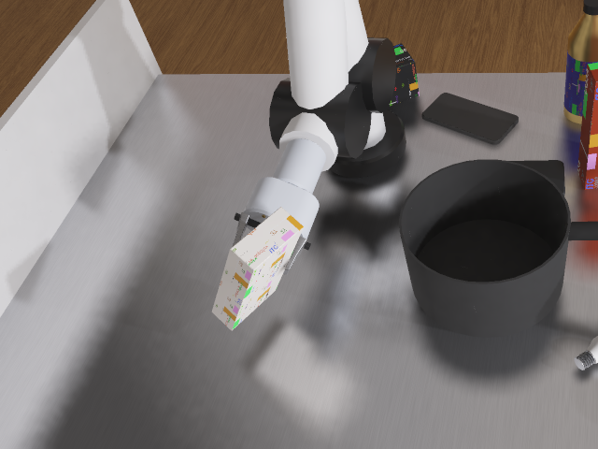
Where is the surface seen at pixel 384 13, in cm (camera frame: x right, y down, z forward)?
(37.9, -93.3, 308.4)

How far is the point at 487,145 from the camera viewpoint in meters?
1.08

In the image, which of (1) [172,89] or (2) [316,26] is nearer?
(2) [316,26]

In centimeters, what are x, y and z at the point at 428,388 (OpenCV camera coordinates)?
(15.5, 19.6, 83.3)

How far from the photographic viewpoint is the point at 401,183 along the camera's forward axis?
1.07 m

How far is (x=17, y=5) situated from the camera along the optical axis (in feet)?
13.13

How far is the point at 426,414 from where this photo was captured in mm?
812

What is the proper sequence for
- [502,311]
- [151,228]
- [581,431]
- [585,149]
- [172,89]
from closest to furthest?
[581,431]
[502,311]
[585,149]
[151,228]
[172,89]

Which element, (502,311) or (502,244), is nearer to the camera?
(502,311)

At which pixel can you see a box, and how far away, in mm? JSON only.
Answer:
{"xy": [255, 267], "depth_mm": 754}

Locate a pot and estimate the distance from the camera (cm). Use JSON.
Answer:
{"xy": [488, 243], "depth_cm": 94.9}

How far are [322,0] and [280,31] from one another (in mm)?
2398

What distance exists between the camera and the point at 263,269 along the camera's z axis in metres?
0.79

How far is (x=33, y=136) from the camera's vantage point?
1.11 m

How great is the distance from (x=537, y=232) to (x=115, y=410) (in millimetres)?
608

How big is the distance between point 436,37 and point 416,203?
214.4 cm

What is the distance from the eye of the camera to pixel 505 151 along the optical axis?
1.06 meters

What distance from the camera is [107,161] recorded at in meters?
1.27

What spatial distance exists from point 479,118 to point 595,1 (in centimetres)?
24.3
